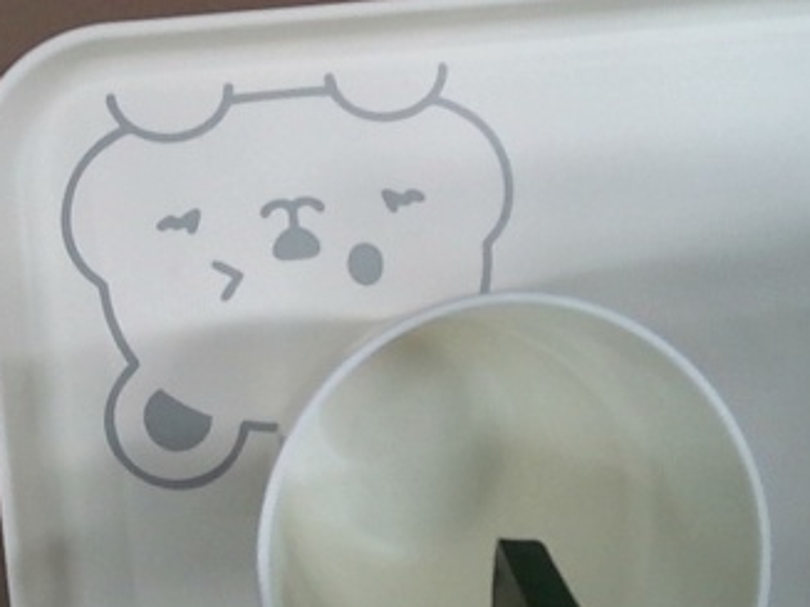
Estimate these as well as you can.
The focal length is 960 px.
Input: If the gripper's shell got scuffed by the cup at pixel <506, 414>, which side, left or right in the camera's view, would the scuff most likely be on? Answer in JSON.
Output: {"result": "right"}
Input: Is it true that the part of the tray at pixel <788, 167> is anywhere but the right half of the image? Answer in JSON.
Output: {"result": "no"}
